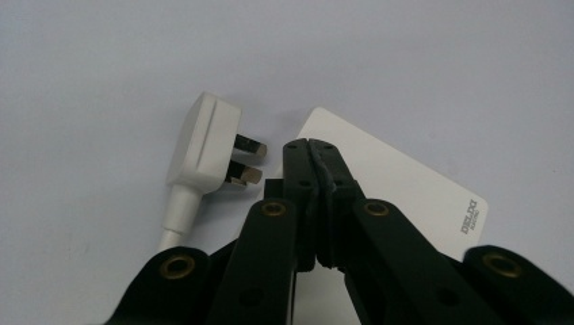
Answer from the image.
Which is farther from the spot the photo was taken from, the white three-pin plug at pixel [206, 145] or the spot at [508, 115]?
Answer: spot at [508, 115]
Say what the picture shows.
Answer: A black gripper with closed jaws is over a flat white rectangular object with rounded corners, next to a white plug with a thick white cord.
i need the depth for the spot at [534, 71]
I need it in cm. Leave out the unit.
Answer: 17.9
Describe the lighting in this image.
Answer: Dim and fairly even
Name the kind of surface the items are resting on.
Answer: A plain, pale grey-white surface
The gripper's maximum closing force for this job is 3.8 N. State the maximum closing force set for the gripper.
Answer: The maximum closing force is 3.8 N.
